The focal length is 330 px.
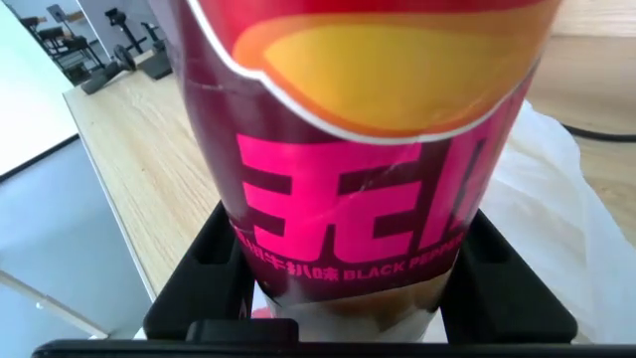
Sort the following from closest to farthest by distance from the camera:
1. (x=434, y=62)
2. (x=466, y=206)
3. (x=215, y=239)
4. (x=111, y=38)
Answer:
(x=434, y=62) → (x=466, y=206) → (x=215, y=239) → (x=111, y=38)

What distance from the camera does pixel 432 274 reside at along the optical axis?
7.5 centimetres

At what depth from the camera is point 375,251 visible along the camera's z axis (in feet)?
0.211

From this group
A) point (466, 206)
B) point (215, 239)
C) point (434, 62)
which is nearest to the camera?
point (434, 62)

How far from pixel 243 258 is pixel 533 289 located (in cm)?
6.9

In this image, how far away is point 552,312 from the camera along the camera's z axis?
0.220ft

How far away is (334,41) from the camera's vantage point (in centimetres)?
4.2

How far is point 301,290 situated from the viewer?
0.074 meters

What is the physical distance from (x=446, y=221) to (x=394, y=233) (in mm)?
11

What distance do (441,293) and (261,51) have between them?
0.076 meters

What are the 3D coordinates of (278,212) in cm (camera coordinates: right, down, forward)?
(-0.7, 0.7, 6.1)

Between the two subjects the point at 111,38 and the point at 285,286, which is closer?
the point at 285,286

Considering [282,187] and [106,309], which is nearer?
[282,187]

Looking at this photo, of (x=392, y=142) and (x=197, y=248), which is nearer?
(x=392, y=142)

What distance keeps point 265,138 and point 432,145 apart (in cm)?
2.7

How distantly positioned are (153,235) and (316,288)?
271mm

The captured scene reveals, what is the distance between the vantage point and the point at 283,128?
0.163 feet

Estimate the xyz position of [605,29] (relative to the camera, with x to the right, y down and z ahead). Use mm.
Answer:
(299, -153, 333)

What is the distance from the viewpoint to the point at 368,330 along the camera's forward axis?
0.081 m

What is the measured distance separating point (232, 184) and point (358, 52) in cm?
3.5

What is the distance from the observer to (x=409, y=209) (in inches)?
2.33

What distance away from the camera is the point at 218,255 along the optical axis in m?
0.087

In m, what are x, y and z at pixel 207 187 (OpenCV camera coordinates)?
(-0.110, 0.010, 0.325)
